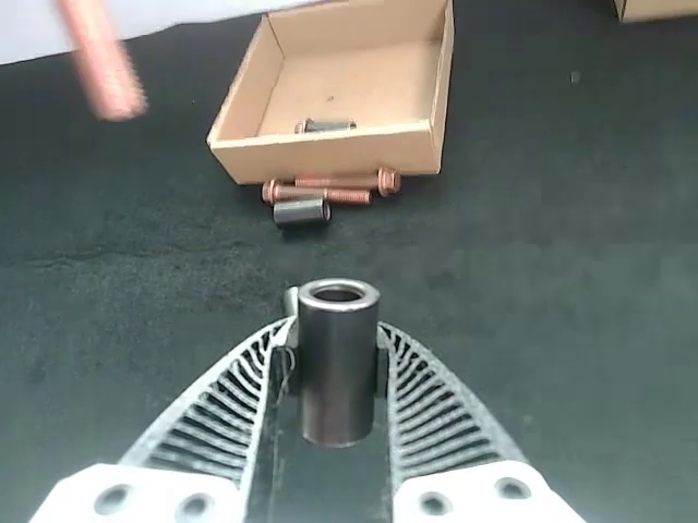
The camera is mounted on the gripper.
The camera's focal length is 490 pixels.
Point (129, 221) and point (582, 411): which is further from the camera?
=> point (129, 221)
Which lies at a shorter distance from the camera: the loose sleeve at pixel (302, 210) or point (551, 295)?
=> point (551, 295)
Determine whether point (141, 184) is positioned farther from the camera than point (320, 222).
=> yes
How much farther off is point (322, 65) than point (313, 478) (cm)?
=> 18.7 centimeters
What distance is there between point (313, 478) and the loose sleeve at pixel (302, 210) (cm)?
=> 16.5 centimeters
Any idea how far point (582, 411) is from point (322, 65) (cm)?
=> 33.3 centimeters
